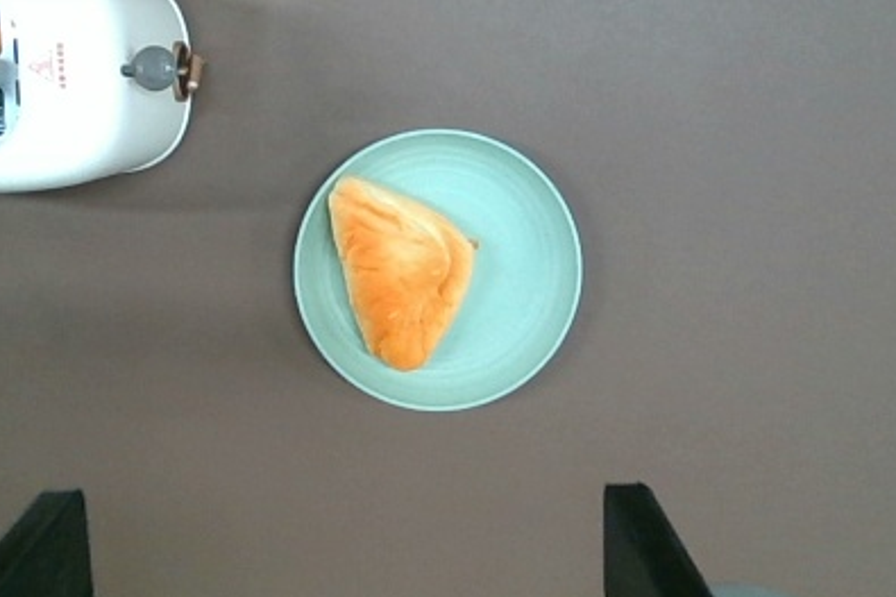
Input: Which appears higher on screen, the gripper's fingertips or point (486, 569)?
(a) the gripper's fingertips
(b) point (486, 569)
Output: a
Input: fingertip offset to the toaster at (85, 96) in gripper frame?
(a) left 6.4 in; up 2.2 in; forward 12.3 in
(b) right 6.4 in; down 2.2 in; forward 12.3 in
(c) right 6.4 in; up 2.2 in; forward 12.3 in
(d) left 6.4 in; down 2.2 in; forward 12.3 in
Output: a
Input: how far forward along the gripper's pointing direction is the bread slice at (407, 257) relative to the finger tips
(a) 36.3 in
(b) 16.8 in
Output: b
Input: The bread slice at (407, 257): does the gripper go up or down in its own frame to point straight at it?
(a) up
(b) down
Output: b
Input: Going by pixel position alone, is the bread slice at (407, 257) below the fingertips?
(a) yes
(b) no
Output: b
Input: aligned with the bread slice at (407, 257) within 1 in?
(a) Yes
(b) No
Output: b
